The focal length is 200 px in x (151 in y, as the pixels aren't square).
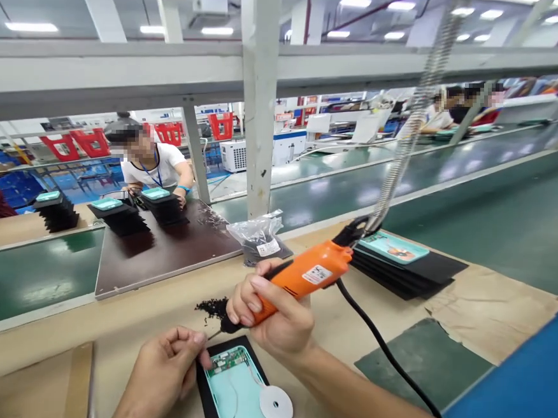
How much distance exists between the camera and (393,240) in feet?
1.744

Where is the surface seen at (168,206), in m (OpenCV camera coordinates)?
(-0.383, -0.012, 0.637)

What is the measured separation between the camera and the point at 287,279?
22.3 cm

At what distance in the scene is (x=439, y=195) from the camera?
1.056m

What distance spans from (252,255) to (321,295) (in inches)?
6.83

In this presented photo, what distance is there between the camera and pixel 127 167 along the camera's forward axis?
1.069m

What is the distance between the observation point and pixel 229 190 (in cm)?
110.4

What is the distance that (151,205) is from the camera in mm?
616

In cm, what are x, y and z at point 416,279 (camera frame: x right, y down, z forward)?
(23.4, 16.9, 44.0)

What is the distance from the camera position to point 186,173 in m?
0.990

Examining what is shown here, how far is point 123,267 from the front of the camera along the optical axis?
494 mm

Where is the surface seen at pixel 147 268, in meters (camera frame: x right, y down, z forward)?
(-0.382, 0.237, 0.506)

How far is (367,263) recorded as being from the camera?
50.6 centimetres
